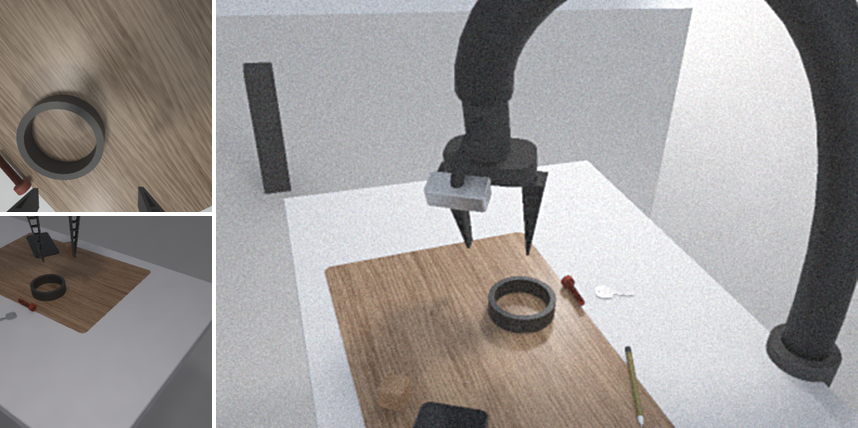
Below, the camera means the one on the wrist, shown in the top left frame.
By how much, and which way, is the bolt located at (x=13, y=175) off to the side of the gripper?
Left 9.4 centimeters
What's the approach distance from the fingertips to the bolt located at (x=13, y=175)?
9.2 centimeters
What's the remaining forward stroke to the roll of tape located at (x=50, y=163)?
8.8 centimeters
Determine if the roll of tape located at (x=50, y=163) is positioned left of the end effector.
Yep
